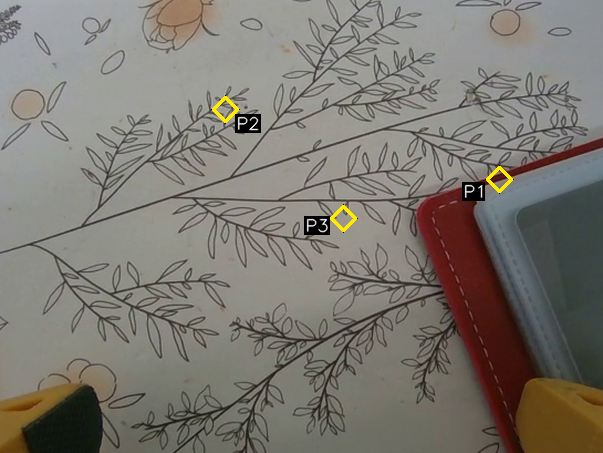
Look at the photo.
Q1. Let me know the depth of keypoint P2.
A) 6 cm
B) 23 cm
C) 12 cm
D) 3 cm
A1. C)

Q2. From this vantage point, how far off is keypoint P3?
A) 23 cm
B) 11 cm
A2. B)

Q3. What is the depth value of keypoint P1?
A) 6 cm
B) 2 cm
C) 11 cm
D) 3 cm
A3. C)

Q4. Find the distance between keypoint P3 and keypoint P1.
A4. 4 cm

